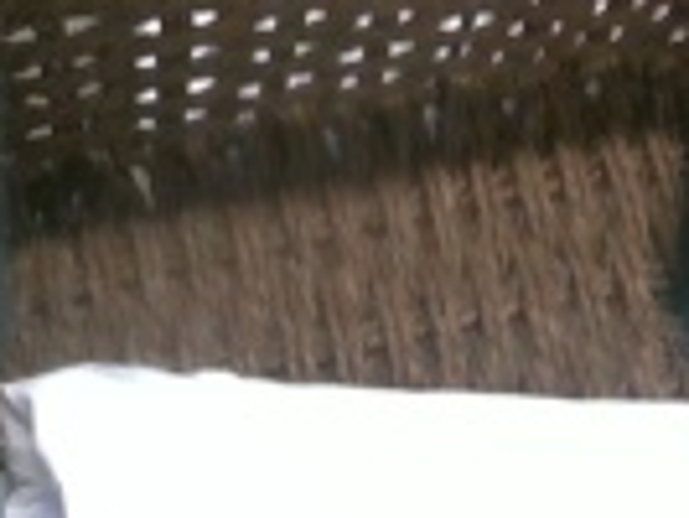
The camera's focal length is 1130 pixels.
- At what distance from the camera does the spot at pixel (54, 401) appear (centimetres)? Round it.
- About 20 centimetres.
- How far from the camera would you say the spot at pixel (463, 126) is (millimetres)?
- About 281 millimetres.
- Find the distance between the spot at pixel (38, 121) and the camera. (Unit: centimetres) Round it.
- About 24 centimetres.
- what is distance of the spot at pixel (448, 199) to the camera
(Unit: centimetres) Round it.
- About 27 centimetres.
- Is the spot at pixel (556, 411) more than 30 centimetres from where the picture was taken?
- Nope.
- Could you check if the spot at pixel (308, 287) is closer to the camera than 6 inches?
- Nope.
